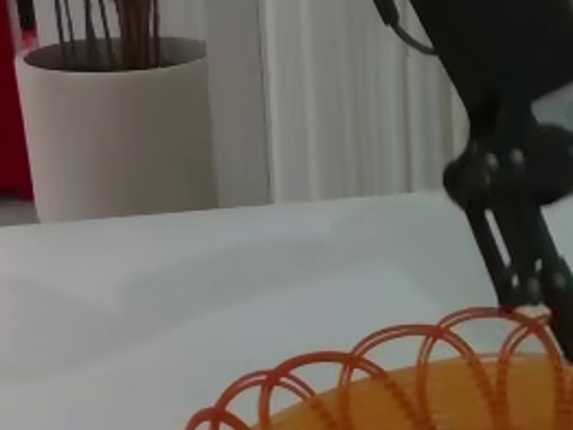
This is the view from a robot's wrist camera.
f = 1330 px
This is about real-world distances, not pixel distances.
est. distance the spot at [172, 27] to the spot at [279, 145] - 33.4 inches
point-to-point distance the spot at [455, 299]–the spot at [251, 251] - 4.8 inches
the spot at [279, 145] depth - 74.7 inches
